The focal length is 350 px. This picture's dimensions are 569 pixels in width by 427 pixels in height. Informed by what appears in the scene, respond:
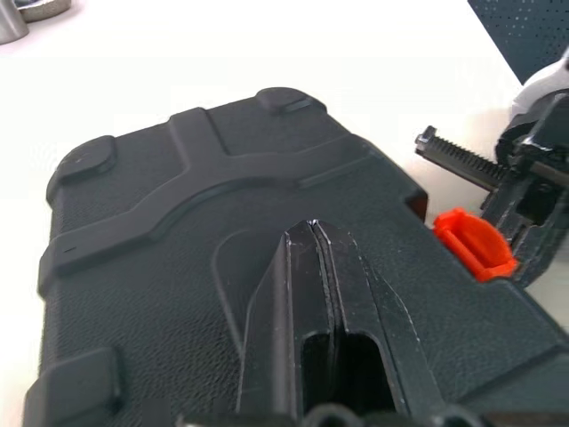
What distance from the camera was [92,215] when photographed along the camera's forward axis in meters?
0.12

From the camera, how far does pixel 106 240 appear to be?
0.368ft

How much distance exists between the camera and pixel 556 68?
153mm

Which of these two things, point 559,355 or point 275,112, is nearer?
point 559,355

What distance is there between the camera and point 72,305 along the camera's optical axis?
9.9 cm

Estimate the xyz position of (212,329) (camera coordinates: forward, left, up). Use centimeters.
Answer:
(8.9, 1.7, -2.8)

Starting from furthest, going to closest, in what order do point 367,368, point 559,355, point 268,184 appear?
point 268,184, point 559,355, point 367,368

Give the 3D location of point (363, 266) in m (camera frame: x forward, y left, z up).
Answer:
(0.078, -0.018, -0.011)

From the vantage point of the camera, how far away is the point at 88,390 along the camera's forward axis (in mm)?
80

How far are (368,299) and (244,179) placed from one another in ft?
0.24

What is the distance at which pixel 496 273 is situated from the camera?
10.2 cm

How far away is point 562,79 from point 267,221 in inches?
5.67

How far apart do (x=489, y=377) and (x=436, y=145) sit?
0.376ft

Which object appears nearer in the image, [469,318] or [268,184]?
[469,318]

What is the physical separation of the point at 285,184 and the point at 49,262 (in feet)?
0.26

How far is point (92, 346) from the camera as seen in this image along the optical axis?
9.0 cm

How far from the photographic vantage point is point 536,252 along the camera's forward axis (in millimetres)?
130

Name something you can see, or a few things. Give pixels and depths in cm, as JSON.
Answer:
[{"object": "black tool case", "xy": [204, 268], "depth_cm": 10.2}]
